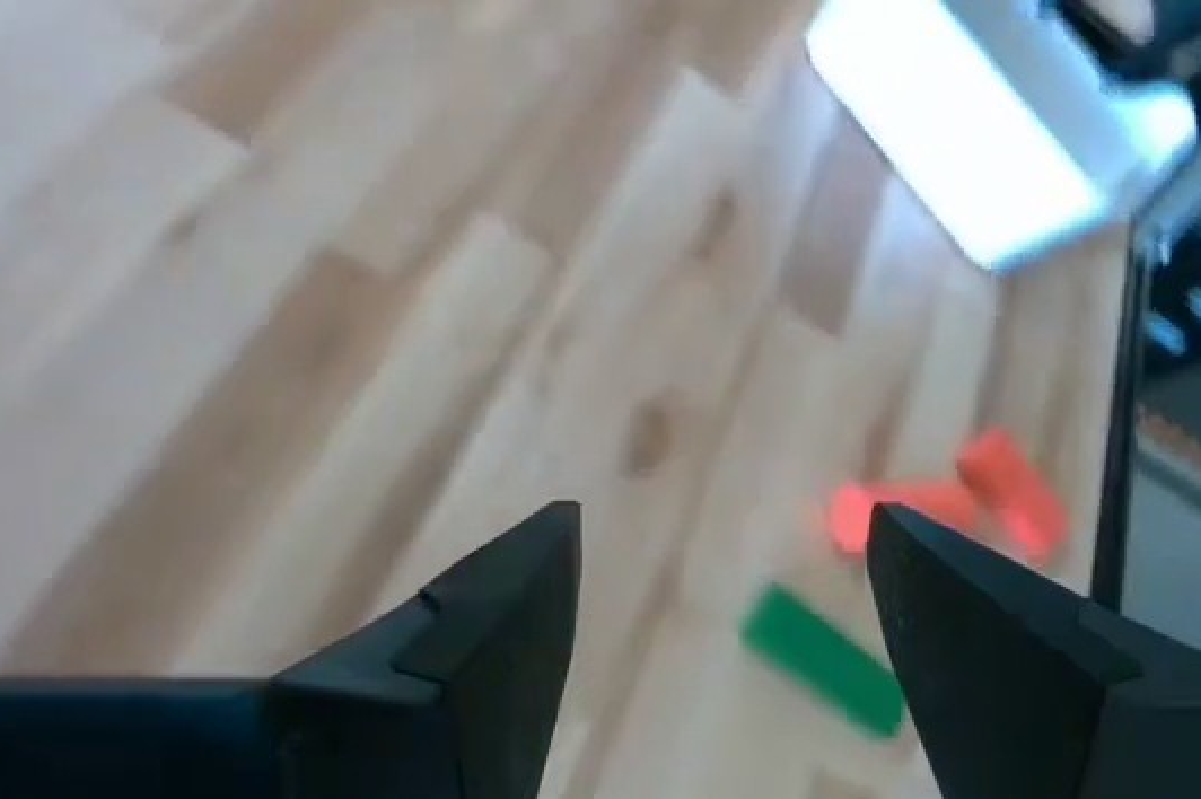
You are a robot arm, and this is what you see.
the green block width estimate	26 mm
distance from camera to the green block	298 mm
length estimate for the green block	77 mm
